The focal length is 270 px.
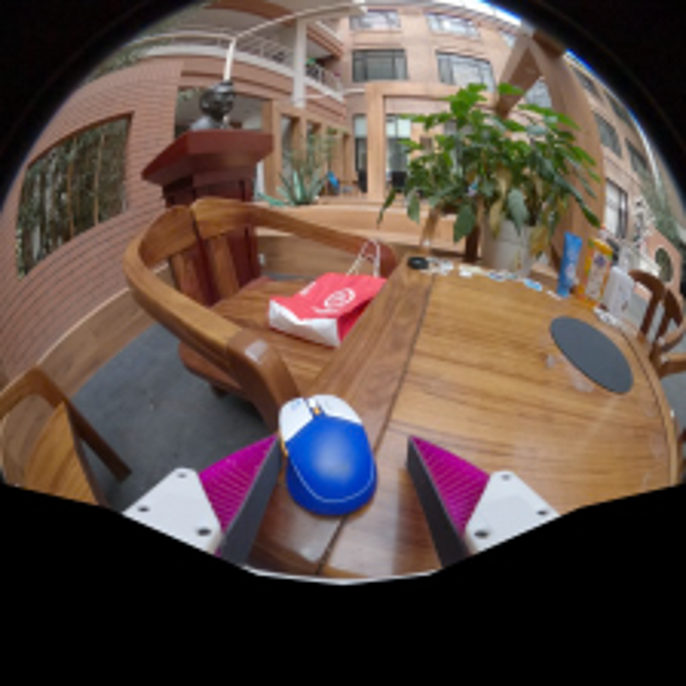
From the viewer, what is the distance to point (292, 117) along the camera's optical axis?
4463mm

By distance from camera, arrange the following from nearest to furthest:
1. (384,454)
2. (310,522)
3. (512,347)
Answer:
1. (310,522)
2. (384,454)
3. (512,347)

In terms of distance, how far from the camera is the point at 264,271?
6.675ft

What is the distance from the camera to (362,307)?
2.074 feet

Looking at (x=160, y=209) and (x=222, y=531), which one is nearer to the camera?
(x=222, y=531)

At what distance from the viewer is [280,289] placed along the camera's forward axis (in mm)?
885

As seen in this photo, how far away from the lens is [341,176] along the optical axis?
6232 millimetres

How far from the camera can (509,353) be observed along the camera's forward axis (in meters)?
0.302

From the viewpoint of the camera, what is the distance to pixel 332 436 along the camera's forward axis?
0.168 metres

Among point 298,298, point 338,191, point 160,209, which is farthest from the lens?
point 338,191

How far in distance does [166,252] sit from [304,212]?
5.617ft

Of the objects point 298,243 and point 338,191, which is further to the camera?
point 338,191

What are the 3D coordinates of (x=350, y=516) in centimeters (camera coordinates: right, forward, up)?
(0.5, 15.8, -12.1)

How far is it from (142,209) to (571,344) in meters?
2.159

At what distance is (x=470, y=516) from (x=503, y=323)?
0.369 m

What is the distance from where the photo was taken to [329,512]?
147mm

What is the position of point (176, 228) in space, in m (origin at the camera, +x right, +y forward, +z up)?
(-0.498, 0.627, 0.340)

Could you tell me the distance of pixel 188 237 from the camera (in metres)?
0.677

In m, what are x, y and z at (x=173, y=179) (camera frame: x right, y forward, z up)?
(-0.909, 0.995, 0.870)

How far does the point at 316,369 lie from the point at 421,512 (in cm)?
39.3

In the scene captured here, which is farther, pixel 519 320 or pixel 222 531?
pixel 519 320

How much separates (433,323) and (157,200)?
1983 millimetres

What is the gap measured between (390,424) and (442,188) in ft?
3.313
